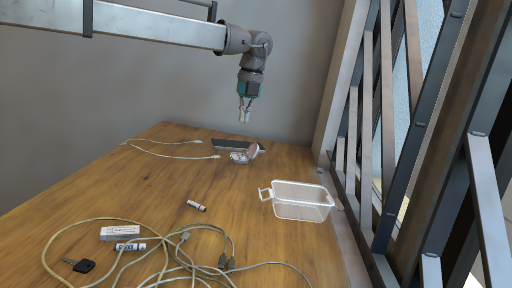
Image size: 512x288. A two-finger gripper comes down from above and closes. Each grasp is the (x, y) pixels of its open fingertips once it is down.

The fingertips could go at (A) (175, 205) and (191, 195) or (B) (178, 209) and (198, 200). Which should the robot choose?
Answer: B

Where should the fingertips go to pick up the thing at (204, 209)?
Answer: [[183, 202], [208, 213]]

